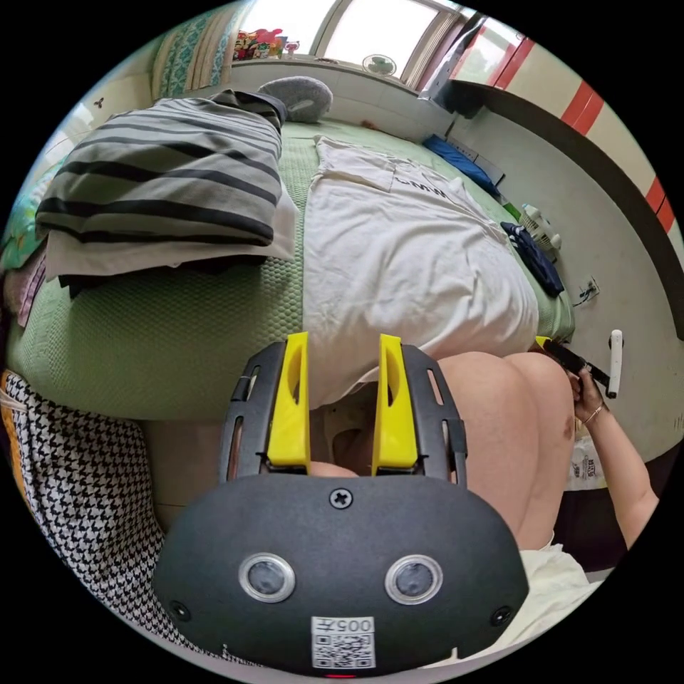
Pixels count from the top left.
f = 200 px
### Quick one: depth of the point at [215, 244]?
Around 13 centimetres.

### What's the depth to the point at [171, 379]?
Around 17 centimetres.

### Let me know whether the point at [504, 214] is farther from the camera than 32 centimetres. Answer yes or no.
Yes.

